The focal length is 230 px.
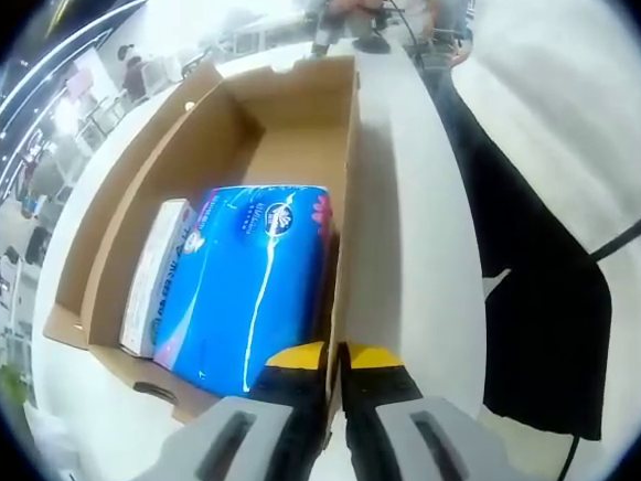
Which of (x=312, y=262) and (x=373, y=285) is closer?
(x=312, y=262)

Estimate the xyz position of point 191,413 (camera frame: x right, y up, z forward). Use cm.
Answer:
(-5.5, -7.2, 6.6)

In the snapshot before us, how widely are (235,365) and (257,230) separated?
7.5 cm

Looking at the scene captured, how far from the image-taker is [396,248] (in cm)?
18.1

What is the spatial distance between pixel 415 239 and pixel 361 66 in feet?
1.224

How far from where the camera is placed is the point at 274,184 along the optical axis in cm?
22.5

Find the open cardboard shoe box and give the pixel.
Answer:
(346, 158)

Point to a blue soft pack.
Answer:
(253, 281)

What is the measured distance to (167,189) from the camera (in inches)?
6.26

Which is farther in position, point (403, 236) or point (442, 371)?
point (403, 236)

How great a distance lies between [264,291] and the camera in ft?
0.375

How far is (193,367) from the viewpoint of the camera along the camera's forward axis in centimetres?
10.1

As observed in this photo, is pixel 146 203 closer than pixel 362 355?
No

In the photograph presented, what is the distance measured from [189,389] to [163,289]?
7.1 cm

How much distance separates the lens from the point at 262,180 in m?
0.231

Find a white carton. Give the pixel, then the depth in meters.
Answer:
[153,274], 0.126 meters

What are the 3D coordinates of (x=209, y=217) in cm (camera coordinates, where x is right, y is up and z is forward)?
(-7.5, 1.5, 14.4)

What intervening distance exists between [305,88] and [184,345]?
254 mm

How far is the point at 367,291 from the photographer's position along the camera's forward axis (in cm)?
16.9

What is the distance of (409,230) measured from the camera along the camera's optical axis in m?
0.186
